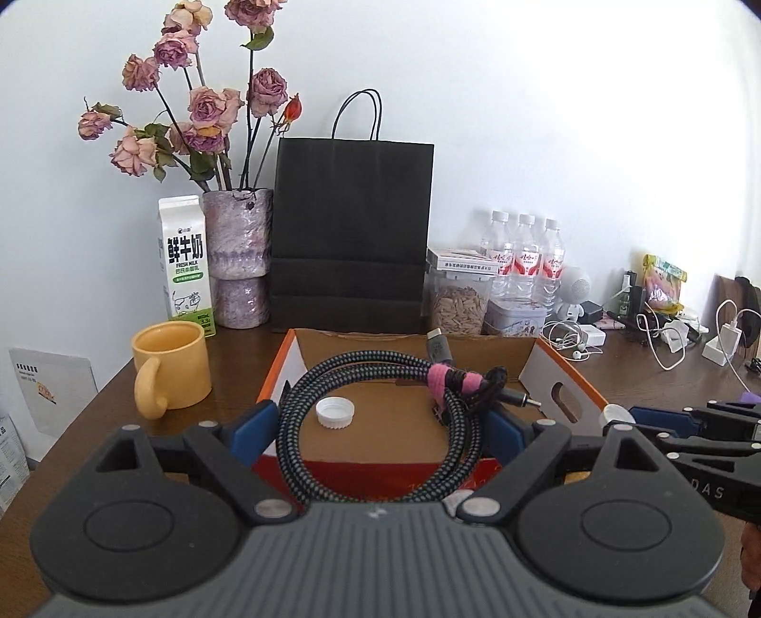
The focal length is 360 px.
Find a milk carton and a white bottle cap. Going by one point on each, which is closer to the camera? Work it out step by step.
Milk carton: at (185, 266), depth ≈ 49.1 cm
White bottle cap: at (335, 412), depth ≈ 36.5 cm
Depths: 36.5 < 49.1
Closer to the camera: white bottle cap
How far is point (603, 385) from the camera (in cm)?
46.7
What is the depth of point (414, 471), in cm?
22.6
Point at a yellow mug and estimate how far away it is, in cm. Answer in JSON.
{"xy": [171, 366], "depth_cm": 33.9}
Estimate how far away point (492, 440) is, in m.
0.12
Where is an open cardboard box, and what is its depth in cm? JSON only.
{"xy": [280, 366], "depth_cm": 34.5}
